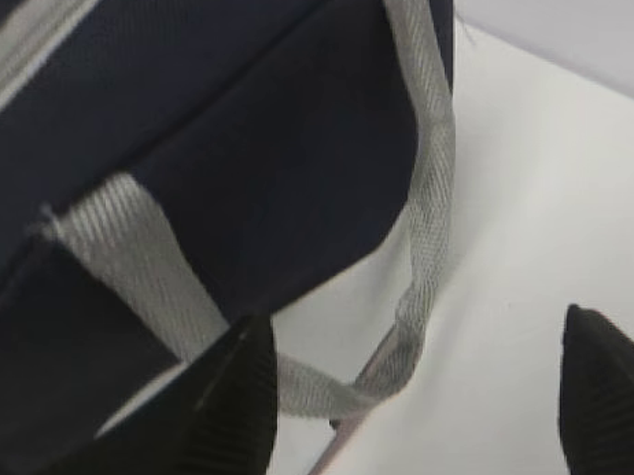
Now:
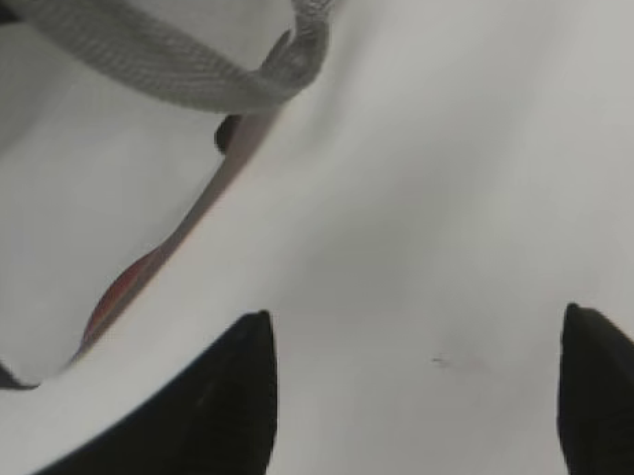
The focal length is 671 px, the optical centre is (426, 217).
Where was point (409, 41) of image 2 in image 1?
[498, 335]
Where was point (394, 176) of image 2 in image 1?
[483, 466]
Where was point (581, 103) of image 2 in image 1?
out of view
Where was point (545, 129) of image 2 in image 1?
hidden
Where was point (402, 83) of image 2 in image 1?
[492, 373]
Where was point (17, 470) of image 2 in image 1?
out of view
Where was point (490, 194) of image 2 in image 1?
out of view
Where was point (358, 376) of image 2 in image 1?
out of view
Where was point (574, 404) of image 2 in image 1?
on the gripper
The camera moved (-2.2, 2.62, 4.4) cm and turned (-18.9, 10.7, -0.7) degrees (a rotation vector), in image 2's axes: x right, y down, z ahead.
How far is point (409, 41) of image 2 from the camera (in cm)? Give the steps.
In image 1: (498, 335)
Lens distortion: small
With the camera's turn undone = (498, 335) rotated by (18.9, -10.7, 0.7) degrees = (371, 111)
Parallax in y = 111 − 41 = 70 px
Pixels from centre = 111 − 217 = -106 px
Depth = (focal length × move down − pixels from centre × move ahead) / parallax = (671 × 2.62 − (-106) × 4.4) / 70 = (1758.02 − (-466.4)) / 70 = 2224.42 / 70 = 31.8 cm
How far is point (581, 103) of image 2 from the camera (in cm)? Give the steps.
In image 1: out of view, so can't triangulate
Depth by eye ≈ 34.0 cm
